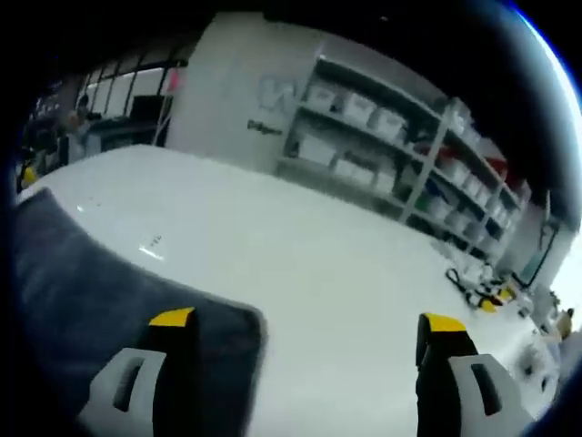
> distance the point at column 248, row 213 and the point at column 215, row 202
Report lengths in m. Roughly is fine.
0.09 m
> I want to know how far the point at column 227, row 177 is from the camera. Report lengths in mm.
606 mm
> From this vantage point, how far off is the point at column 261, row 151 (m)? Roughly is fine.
2.70 m
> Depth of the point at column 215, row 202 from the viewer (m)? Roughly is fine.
0.43 m
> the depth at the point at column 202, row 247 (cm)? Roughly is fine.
28 cm
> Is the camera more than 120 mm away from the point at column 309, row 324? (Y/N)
Y
